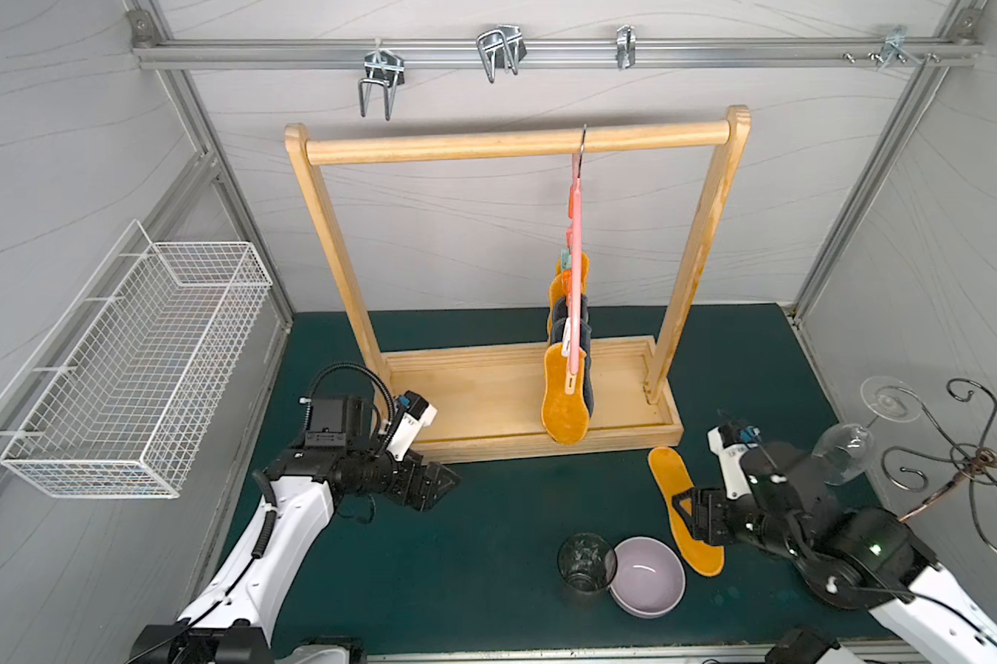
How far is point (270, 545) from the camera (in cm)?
49.1
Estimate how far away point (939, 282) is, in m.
0.872
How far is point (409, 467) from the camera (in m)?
0.724
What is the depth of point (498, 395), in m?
1.149
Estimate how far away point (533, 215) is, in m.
1.056
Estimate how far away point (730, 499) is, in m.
0.652
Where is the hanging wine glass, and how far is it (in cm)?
(890, 398), 68.0 cm
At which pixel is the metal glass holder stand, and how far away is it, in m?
(980, 464), 0.630 m
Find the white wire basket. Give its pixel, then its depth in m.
(172, 324), 0.776 m
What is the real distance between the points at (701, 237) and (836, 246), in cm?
52.6
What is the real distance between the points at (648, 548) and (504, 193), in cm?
69.9
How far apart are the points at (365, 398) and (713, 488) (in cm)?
45.7
